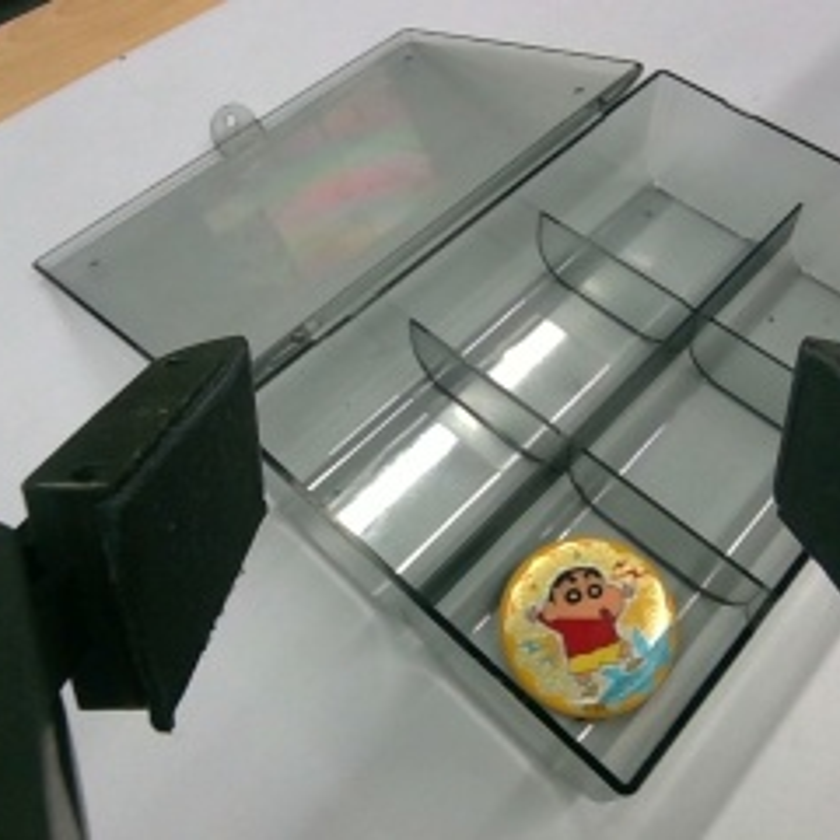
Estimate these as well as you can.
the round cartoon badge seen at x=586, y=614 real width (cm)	4.2
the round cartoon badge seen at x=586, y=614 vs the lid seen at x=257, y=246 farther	lid
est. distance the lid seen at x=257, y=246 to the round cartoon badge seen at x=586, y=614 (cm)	17.2
